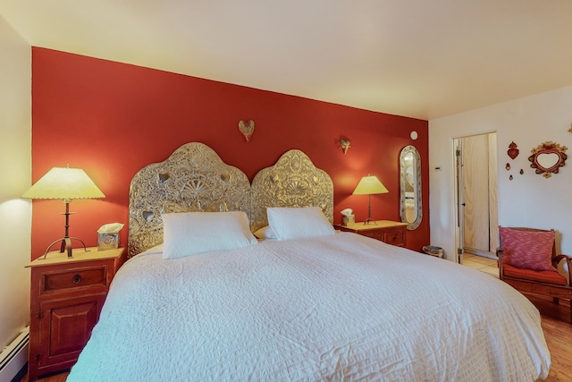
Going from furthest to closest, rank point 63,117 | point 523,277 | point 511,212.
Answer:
point 511,212 → point 523,277 → point 63,117

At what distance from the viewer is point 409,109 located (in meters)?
3.55

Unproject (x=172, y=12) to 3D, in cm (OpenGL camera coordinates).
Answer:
(-73, 115, -156)

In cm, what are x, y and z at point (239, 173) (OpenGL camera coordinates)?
(-51, 20, -267)

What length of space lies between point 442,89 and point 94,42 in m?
3.41

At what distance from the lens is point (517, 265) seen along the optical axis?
2.68m

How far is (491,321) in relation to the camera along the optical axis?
3.60 feet

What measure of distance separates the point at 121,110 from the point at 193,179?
2.89ft

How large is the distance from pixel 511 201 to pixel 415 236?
4.29ft

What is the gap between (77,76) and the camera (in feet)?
6.84

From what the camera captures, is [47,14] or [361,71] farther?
[361,71]

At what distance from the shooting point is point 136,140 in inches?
90.2

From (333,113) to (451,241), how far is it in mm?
2749

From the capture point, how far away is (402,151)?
3861mm

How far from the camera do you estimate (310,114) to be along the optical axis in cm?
316

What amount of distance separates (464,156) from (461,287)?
4302mm

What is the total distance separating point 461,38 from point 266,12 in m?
1.45

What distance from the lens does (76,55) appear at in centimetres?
208

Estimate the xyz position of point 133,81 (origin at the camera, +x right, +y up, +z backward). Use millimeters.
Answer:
(-1428, 1021, -2275)

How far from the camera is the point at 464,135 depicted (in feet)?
12.0

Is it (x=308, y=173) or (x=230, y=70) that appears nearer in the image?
(x=230, y=70)

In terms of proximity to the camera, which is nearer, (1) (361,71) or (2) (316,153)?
(1) (361,71)

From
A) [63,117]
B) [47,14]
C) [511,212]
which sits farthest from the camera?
[511,212]
